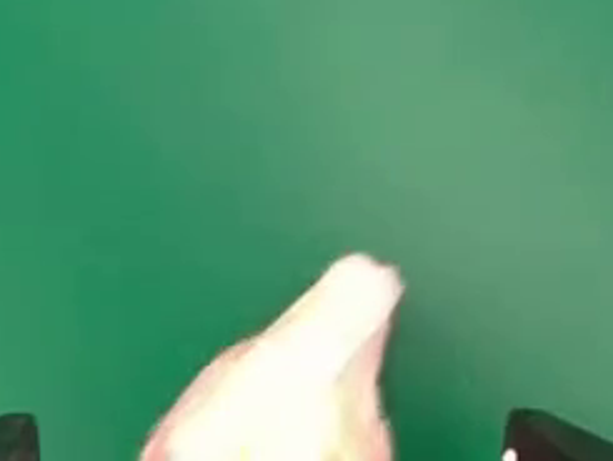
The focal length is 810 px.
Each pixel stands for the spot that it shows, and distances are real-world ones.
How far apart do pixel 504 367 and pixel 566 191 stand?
0.03 meters

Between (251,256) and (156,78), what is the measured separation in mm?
42

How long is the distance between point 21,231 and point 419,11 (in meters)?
0.09

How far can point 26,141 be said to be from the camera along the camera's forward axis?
0.17 metres

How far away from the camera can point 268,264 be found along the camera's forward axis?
15.8 cm

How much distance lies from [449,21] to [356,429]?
8.3cm

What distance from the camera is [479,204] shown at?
156 millimetres

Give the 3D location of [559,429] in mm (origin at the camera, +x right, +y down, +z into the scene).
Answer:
(30, 24, 99)

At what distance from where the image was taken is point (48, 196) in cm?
16.5

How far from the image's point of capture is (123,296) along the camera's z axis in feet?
0.52

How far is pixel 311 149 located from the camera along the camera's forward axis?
162 millimetres

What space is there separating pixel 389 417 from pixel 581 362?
35 millimetres

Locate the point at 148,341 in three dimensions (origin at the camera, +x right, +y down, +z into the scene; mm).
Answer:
(-31, 22, 157)

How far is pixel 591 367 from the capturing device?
14.9 cm

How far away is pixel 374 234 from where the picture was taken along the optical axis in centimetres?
15.7

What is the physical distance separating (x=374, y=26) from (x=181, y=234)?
55 mm

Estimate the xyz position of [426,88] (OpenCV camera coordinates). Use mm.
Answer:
(22, -26, 162)

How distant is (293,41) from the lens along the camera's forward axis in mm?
166
